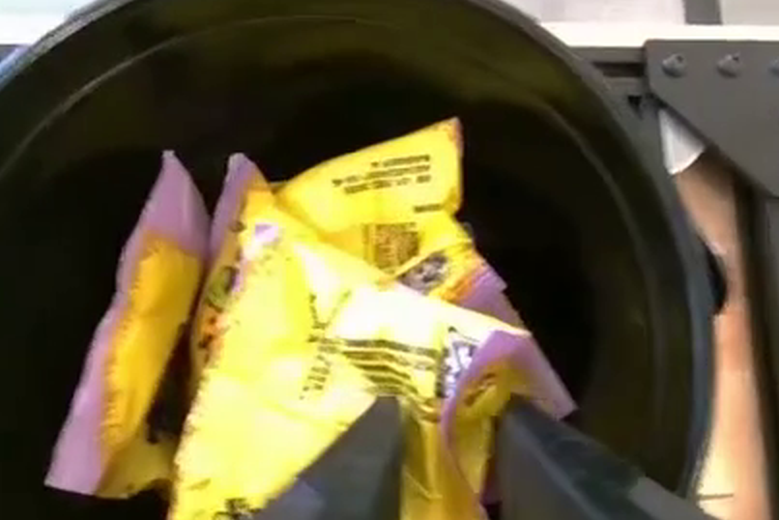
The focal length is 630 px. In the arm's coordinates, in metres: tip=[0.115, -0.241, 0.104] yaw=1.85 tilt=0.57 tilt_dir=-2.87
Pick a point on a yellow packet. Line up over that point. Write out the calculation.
Yellow packet: pixel (329, 335)
Going straight down, the gripper lands at: (459, 422)
Offset right in the image ≈ -0.023 m
Offset up in the image ≈ 0.017 m
Image right, in the arm's axes = (cos(yaw), sin(yaw)) = (cos(1.85), sin(1.85)) = (-0.276, 0.961)
Image up, in the arm's axes = (-sin(yaw), cos(yaw)) = (-0.961, -0.276)
Move = offset right × image right + offset up × image up = -0.023 × (-0.276, 0.961) + 0.017 × (-0.961, -0.276) = (-0.010, -0.027) m
Goal = tip + move = (0.115, -0.241) + (-0.010, -0.027) = (0.105, -0.268) m
Length of the move = √((-0.010)² + (-0.027)²) = 0.029 m
Lined up already (within 0.02 m)? 0.029 ≥ 0.02, so no
